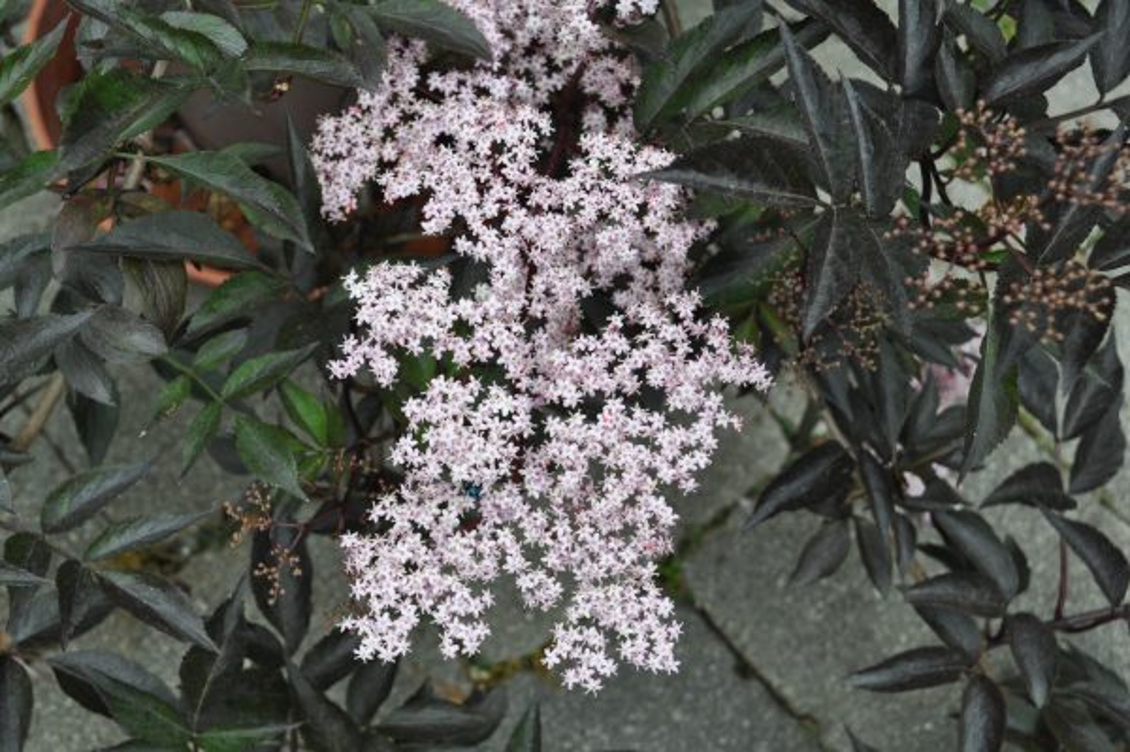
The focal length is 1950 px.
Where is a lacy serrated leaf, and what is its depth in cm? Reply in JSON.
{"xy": [243, 191], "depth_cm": 92.6}
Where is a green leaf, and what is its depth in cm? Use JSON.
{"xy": [174, 240], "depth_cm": 95.9}
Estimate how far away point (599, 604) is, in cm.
97.8
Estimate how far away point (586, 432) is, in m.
0.961
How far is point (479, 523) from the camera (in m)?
0.980
